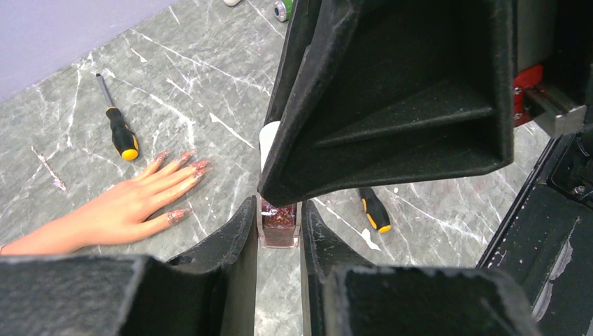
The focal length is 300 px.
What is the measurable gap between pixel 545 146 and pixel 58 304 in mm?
596

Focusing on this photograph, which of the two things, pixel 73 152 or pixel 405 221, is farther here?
pixel 73 152

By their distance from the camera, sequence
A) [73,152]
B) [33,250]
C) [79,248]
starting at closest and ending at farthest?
[33,250] → [79,248] → [73,152]

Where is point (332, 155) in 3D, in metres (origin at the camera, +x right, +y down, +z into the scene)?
(0.012, -0.005, 0.098)

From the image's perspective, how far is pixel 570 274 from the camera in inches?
14.45

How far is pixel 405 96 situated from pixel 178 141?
432 millimetres

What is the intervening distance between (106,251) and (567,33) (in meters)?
0.455

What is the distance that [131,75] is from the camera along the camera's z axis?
0.522 metres

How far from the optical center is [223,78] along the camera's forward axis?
1.707 ft

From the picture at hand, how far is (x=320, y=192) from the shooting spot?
110 millimetres

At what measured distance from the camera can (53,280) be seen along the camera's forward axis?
30mm

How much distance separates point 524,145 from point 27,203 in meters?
0.727

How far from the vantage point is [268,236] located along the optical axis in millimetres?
139

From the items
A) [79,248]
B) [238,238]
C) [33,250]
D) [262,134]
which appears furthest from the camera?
[79,248]

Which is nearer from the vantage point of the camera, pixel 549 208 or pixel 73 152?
pixel 549 208

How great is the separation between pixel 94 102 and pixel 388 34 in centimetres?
55.8

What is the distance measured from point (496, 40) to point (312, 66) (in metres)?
0.038

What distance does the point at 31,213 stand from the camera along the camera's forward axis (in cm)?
40.3

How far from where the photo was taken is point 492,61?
61mm

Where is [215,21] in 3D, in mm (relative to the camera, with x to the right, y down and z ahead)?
(-158, -292, 591)

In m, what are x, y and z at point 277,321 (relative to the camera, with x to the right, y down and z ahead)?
(-0.021, 0.175, 0.346)

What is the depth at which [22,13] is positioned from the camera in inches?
17.74

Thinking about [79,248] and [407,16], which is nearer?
[407,16]
